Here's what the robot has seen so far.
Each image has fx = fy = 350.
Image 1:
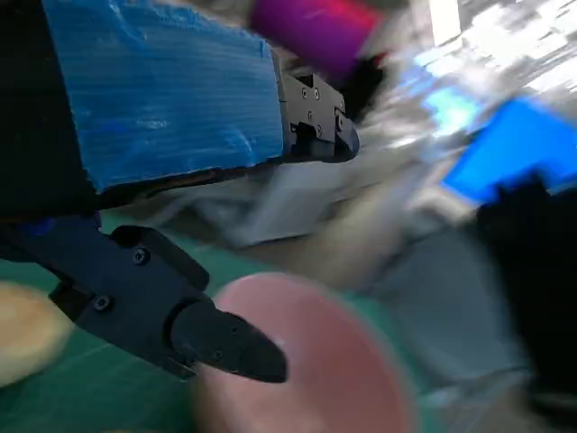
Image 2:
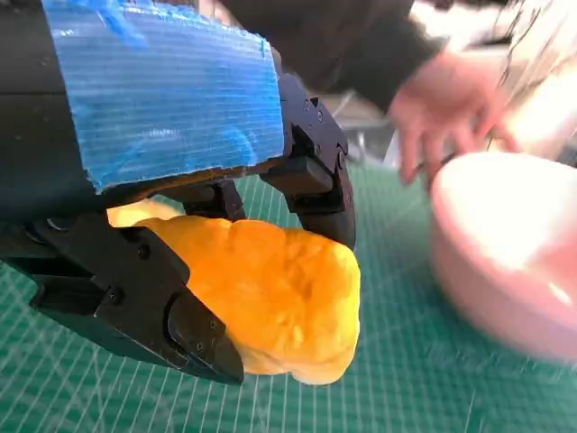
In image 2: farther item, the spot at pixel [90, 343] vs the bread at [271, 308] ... spot at pixel [90, 343]
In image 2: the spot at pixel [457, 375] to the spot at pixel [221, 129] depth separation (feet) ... 0.6
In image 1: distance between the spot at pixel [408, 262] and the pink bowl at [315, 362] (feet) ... 2.6
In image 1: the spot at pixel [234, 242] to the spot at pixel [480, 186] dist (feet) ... 3.6
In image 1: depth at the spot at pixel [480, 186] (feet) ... 4.0
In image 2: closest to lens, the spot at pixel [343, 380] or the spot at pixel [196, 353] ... spot at pixel [196, 353]
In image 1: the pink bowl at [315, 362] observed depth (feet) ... 1.3
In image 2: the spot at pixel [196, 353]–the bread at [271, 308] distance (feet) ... 0.1
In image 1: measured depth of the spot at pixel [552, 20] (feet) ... 9.4
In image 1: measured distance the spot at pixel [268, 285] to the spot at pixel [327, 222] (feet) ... 7.6
